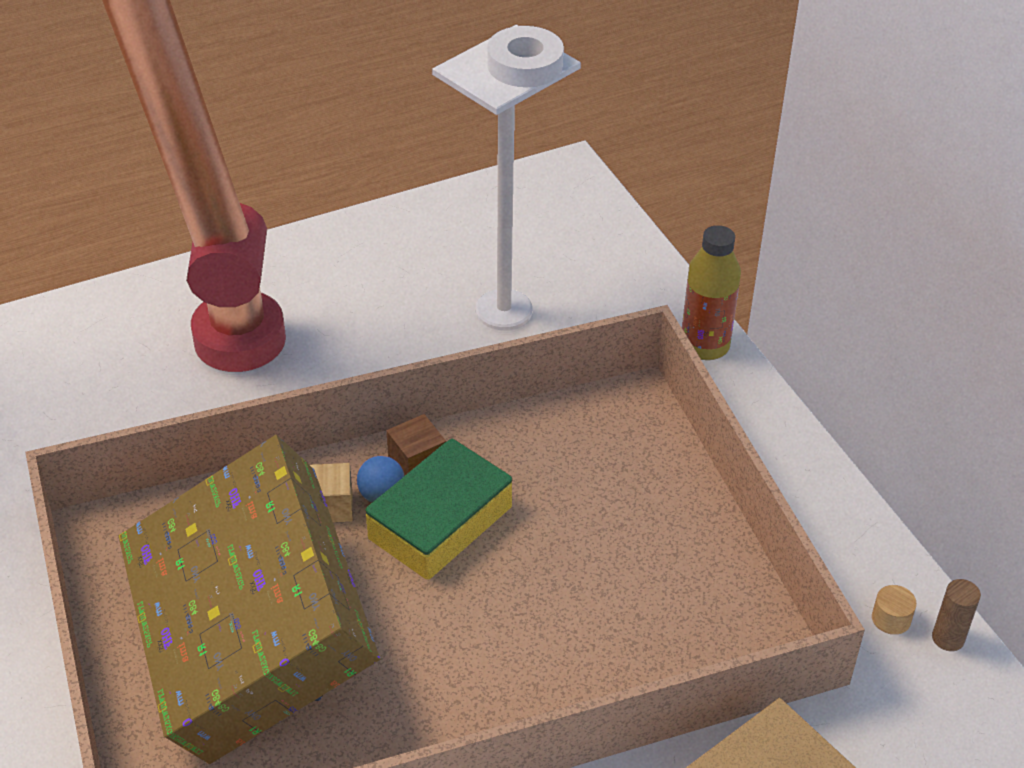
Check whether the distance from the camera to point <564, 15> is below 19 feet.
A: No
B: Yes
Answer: B
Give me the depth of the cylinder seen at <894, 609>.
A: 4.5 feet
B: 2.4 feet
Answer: A
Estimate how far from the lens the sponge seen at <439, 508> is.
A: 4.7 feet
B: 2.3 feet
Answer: A
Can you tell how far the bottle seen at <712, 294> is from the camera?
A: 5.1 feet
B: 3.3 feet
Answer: A
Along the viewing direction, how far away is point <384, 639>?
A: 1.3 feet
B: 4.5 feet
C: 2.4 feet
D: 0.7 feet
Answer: B
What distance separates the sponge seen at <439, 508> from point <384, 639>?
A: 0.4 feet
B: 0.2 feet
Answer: A
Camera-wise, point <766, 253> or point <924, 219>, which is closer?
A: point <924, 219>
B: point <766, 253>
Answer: A
